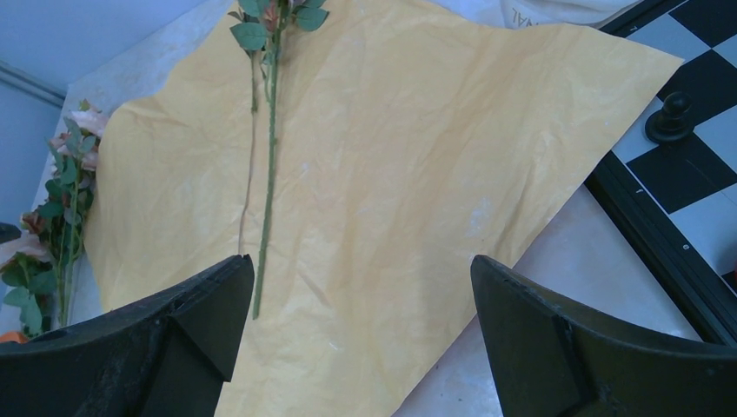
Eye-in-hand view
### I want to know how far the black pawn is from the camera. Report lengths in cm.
Around 18.9 centimeters.

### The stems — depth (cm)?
Depth: 39.8 centimeters.

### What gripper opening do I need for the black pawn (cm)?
Just about 2.6 centimeters.

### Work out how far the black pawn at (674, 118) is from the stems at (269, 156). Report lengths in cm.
Roughly 33.4 centimeters.

